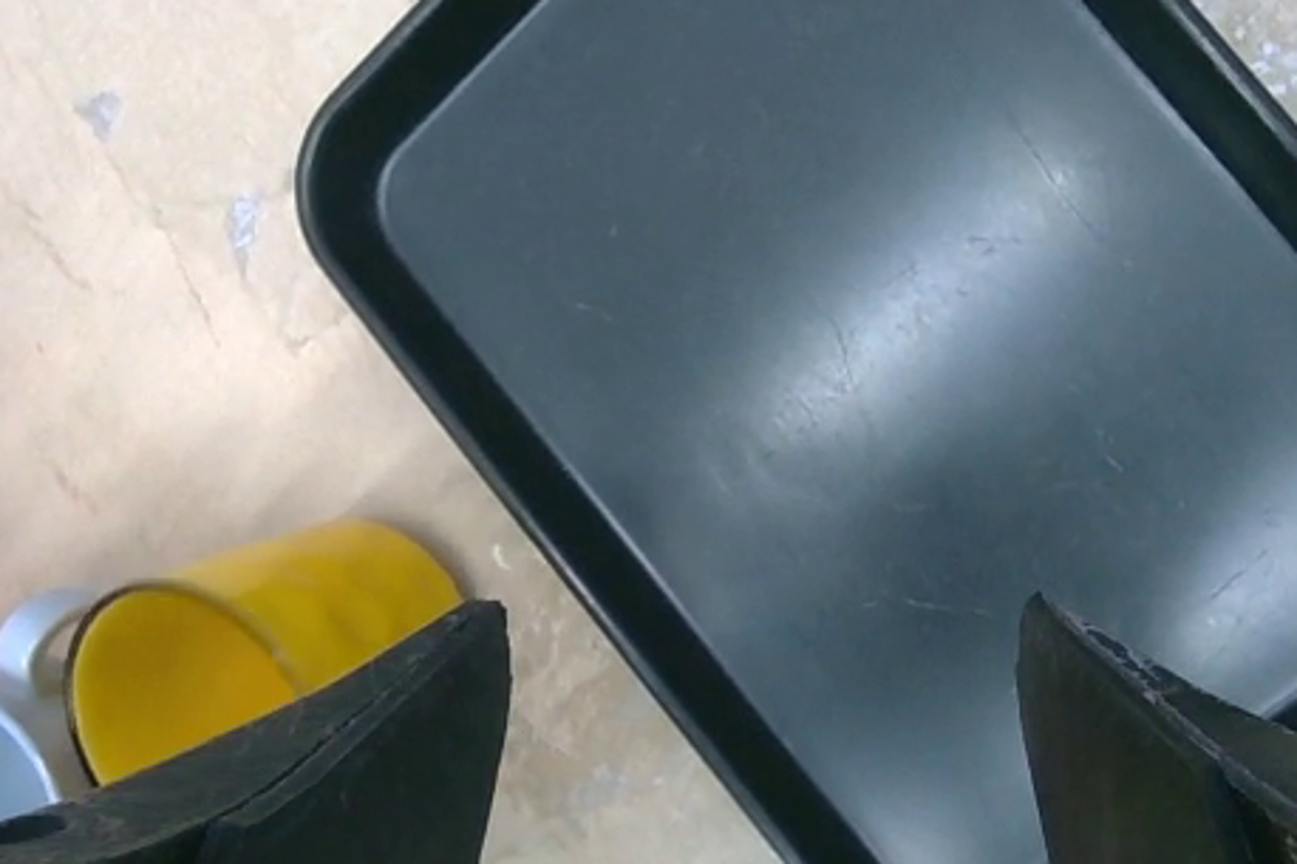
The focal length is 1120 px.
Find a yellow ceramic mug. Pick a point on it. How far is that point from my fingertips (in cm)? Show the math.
Where the fingertips would meet: at (759, 627), depth ≈ 14.9 cm
Yellow ceramic mug: at (185, 658), depth ≈ 31.6 cm
Ahead = object depth - fingertip depth = 31.6 - 14.9 = 16.7 cm
Right of the fingertips ≈ -16.6 cm
Down from the fingertips ≈ 2.9 cm
Straight-line distance = sqrt(ahead^2 + right^2 + down^2) = sqrt(16.7^2 + (-16.6)^2 + 2.9^2) = 23.7 cm
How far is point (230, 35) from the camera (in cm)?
37.8
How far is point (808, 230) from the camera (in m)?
0.341
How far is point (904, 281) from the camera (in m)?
0.337
